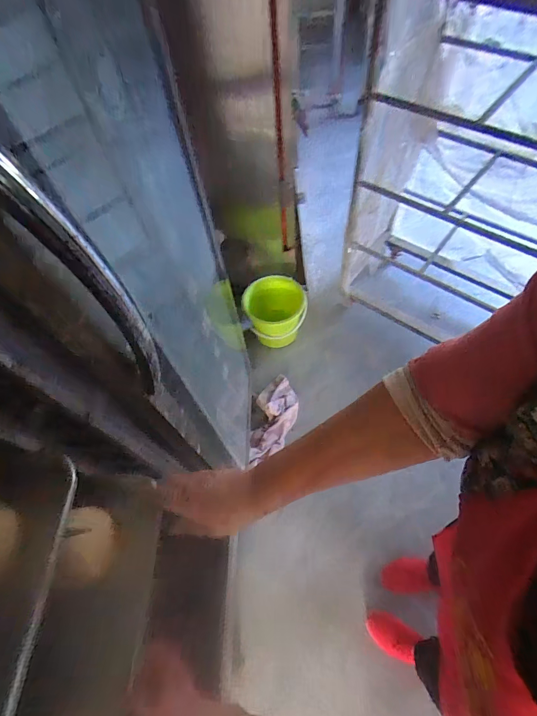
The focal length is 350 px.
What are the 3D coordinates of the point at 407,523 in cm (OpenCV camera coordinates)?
(45.1, 53.8, 108.0)

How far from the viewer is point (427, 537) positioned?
1050 mm

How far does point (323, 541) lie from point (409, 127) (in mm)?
1299

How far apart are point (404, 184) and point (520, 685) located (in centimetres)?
144.5

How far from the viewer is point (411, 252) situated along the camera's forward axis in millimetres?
1554

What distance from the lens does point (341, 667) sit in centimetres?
90.7

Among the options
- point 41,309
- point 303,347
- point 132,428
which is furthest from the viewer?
point 303,347

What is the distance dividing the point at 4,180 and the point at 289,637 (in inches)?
46.67

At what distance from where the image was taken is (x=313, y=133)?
1.801 meters

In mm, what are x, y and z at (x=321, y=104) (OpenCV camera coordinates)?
(319, -1486, 2195)

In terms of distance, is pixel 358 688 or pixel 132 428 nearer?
pixel 132 428

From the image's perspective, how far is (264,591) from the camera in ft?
3.248

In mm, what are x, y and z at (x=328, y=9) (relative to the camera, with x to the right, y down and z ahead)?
(313, -1777, 1946)

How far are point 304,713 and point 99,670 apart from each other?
803 mm

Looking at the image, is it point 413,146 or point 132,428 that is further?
point 413,146

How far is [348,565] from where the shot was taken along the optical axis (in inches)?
40.24

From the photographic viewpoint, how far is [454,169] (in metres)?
1.222

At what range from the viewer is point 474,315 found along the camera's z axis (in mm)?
1421

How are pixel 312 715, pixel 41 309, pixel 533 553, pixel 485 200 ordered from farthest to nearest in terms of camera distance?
1. pixel 485 200
2. pixel 312 715
3. pixel 41 309
4. pixel 533 553

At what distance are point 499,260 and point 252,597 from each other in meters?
1.502

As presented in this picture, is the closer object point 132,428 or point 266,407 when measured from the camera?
point 132,428

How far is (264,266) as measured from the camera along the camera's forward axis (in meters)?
1.533

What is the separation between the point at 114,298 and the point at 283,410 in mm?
1085
